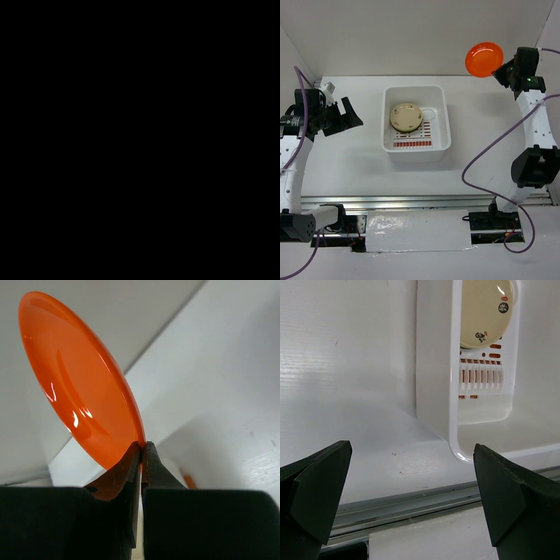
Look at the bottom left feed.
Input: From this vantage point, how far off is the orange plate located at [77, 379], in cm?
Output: 19.9 cm
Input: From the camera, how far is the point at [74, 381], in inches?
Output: 8.0 in
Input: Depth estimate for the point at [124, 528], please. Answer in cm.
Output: 5.7 cm
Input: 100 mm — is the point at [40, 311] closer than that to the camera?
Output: no
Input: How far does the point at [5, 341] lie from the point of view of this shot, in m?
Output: 0.393 m
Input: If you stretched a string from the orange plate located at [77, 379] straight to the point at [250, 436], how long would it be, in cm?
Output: 32.1 cm
